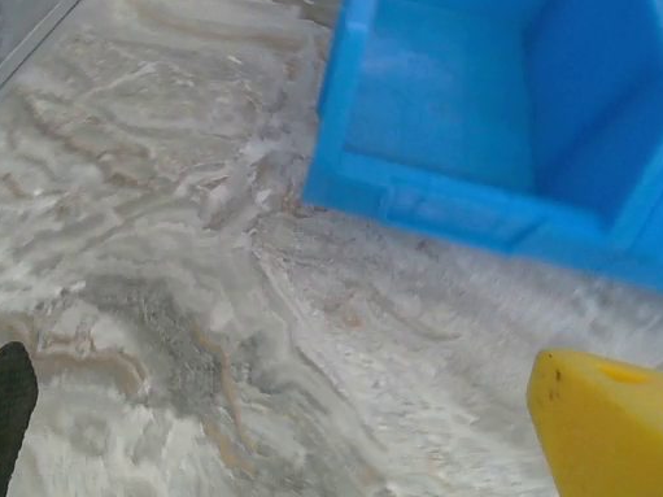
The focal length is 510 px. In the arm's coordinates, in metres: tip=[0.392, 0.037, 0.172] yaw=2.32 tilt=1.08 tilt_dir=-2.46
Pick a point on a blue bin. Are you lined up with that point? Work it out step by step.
Blue bin: at (497, 108)
Spot straight below the gripper: (228, 476)
Offset right in the image ≈ 0.169 m
Offset up in the image ≈ 0.221 m
Image right, in the arm's axes = (cos(yaw), sin(yaw)) = (cos(2.32), sin(2.32)) = (-0.681, 0.732)
Image up, in the arm's axes = (-sin(yaw), cos(yaw)) = (-0.732, -0.681)
Move = offset right × image right + offset up × image up = 0.169 × (-0.681, 0.732) + 0.221 × (-0.732, -0.681) = (-0.277, -0.027) m
Goal = tip + move = (0.392, 0.037) + (-0.277, -0.027) = (0.115, 0.010) m
Length of the move = √((-0.277)² + (-0.027)²) = 0.278 m
Lined up (within 0.02 m)? 0.278 ≥ 0.02, so no
